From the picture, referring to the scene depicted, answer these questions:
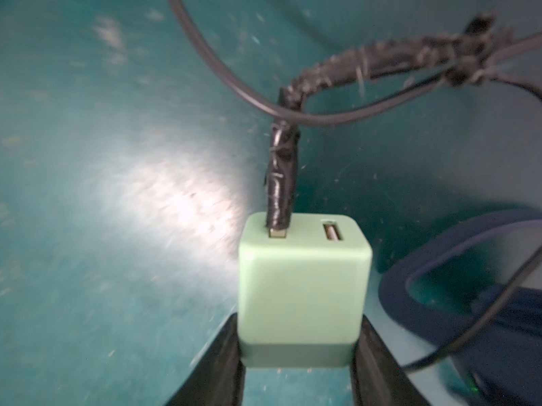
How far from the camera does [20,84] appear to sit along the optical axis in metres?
0.10

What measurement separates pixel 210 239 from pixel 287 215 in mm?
61

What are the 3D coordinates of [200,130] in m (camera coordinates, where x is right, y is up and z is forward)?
(-0.030, 0.030, 0.102)

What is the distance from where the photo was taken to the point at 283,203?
0.07 m

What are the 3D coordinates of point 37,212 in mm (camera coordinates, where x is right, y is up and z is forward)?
(-108, -4, 117)

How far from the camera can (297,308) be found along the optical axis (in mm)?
71

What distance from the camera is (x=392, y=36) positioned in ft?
0.29

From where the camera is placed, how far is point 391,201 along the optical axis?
11.0 centimetres

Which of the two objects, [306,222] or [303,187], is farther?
[303,187]

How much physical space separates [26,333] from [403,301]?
0.662ft

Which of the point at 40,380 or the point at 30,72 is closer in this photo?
the point at 30,72

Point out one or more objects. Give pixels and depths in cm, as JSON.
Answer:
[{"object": "green adapter", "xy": [305, 288], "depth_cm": 7.0}]

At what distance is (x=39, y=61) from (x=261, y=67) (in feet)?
0.28

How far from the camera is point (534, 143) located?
0.10m

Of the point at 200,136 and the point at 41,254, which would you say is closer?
the point at 200,136

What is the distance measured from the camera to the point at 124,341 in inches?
5.60

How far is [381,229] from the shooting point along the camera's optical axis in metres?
0.12
